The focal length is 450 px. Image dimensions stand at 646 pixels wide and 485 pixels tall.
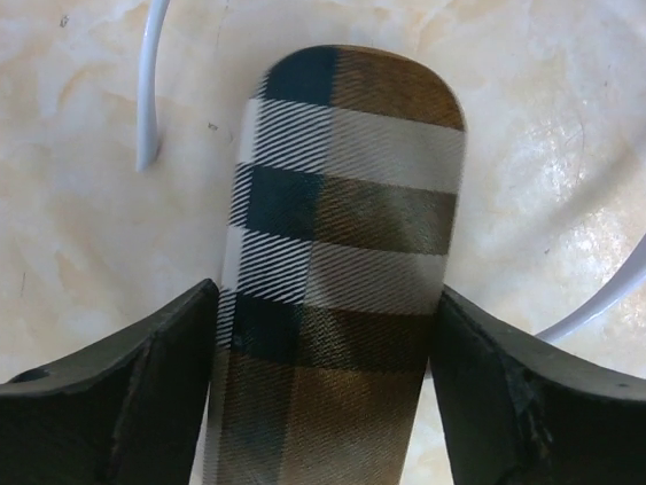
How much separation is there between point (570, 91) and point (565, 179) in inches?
1.07

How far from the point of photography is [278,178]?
4.40 inches

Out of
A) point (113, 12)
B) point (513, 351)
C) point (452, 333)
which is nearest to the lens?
point (513, 351)

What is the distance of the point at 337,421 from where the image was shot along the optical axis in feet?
0.396

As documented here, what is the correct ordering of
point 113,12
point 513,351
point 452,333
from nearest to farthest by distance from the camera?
1. point 513,351
2. point 452,333
3. point 113,12

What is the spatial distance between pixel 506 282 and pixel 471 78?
0.067 meters

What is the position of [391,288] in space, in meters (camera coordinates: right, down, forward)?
(0.018, 0.012, 0.117)

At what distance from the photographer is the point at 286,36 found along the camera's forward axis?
0.138m

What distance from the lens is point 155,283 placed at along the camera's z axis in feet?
0.508

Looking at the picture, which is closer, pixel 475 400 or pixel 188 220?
pixel 475 400

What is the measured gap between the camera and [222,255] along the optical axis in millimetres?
152

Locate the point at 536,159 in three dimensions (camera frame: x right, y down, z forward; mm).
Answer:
(68, -26, 141)

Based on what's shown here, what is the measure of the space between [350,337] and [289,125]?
5.6cm

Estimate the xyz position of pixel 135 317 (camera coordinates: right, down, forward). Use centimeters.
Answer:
(-6.6, 2.6, 15.8)

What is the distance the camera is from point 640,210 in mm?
143

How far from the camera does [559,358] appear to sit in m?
0.086

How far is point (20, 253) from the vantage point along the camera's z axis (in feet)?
0.510

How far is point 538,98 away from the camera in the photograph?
0.138 metres

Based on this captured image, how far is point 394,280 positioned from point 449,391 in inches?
1.27

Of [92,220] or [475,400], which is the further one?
[92,220]

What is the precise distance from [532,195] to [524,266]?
0.077 ft

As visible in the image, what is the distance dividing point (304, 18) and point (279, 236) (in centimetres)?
7.2

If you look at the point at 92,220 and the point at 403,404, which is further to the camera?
the point at 92,220
